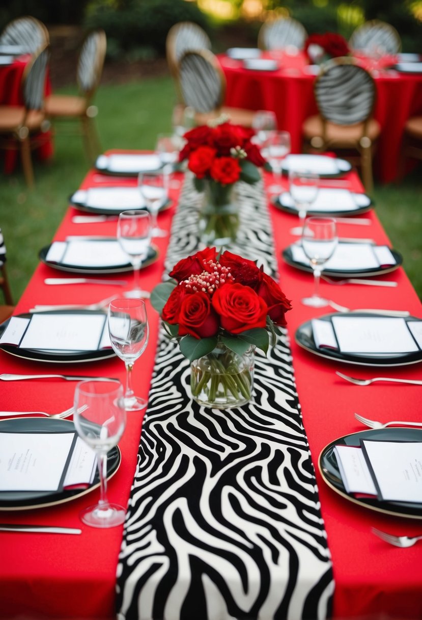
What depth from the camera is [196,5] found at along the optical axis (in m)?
10.0

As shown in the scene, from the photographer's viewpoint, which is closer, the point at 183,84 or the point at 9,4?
the point at 183,84

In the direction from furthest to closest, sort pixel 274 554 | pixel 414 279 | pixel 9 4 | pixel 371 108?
pixel 9 4
pixel 371 108
pixel 414 279
pixel 274 554

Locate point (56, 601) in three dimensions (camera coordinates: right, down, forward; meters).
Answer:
(-0.21, 0.40, 0.89)

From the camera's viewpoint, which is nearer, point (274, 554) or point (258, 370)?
point (274, 554)

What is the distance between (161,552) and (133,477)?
0.61ft

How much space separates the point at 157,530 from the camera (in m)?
0.95

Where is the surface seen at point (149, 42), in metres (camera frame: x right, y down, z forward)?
(-0.93, -4.08, 9.84)

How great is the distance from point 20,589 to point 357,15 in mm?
11600

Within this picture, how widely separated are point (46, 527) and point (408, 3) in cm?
1093

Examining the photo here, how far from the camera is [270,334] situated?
5.45 ft

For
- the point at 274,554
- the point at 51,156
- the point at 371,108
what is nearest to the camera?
the point at 274,554

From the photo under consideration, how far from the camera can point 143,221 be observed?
1.63 metres

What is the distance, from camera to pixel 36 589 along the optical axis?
89 cm

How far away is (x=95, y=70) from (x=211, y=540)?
4.83 metres

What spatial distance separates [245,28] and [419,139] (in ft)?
24.3

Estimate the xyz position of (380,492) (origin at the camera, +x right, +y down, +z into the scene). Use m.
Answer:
(0.26, 0.28, 0.98)

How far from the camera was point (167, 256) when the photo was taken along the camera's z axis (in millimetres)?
1981

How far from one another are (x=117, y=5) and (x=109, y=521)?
35.3 feet

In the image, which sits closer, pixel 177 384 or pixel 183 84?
pixel 177 384

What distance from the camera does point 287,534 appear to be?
947mm

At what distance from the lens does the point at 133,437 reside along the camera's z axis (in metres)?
1.18

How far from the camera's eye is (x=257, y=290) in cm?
116
